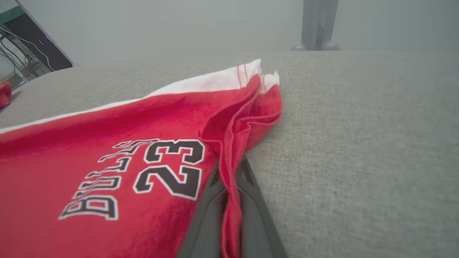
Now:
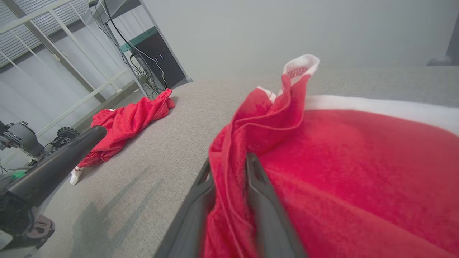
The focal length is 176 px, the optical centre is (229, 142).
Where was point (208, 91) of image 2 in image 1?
[57, 81]
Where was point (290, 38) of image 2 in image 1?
[173, 18]
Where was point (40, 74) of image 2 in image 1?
out of view
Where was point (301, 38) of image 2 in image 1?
[184, 19]
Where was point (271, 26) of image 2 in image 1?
[151, 4]
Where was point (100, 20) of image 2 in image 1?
out of view
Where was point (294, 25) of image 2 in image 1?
[174, 4]
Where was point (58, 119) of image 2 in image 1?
out of view
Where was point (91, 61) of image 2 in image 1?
out of view
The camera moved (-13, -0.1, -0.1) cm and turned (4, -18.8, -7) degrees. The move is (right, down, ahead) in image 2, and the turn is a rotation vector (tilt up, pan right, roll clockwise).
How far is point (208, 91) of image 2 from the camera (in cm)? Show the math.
In image 1: (57, 81)
Lens distortion: too large to triangulate
Depth by eye: about 38.8 cm
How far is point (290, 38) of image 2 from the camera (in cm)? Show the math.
In image 1: (173, 18)
Lens distortion: small
Corrected for the turn = (173, 18) rotated by (-4, 18.8, 7) degrees = (247, 37)
Parallax in x = 247 - 290 = -43 px
Pixels from centre = 247 - 229 = 18 px
Depth = (focal length * move right - pixels from centre * move ahead) / parallax = (176 * (-13) - 18 * (-0.1)) / (-43) = (-2288 - (-1.8)) / (-43) = -2286.2 / (-43) = 53.2 cm
